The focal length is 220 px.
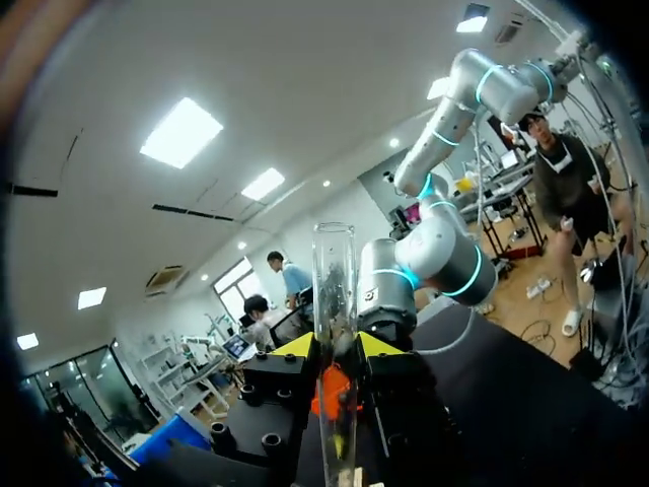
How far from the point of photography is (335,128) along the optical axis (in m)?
2.741

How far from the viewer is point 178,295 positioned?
14.238ft

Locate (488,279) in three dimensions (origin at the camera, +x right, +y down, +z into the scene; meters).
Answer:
(0.251, 0.042, 0.288)

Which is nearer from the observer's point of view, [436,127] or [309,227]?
[436,127]

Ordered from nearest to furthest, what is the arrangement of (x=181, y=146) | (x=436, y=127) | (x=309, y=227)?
(x=436, y=127)
(x=181, y=146)
(x=309, y=227)

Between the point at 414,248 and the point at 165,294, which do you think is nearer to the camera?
the point at 414,248

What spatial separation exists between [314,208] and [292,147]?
2671mm

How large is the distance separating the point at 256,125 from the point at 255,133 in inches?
4.60

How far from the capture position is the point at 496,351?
1.057ft

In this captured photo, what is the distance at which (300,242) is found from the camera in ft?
17.434

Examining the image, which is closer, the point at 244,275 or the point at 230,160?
the point at 230,160

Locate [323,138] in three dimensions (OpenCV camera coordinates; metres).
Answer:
(-0.168, -1.701, 2.849)

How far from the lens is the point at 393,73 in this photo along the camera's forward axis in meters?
1.997

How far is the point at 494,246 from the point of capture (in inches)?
79.66

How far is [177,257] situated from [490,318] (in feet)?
14.284

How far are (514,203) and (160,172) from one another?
13.410 ft

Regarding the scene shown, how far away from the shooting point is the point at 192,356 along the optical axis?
6.925 feet

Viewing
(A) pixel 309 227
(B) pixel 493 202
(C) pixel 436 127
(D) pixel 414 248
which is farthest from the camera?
(A) pixel 309 227

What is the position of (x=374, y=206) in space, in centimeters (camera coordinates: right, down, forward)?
(97.8, -118.3, 522.0)

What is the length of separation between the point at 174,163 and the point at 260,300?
1493mm

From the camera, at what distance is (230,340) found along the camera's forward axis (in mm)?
1955

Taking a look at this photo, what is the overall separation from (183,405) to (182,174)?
3998 mm

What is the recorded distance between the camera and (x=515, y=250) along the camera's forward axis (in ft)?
5.796
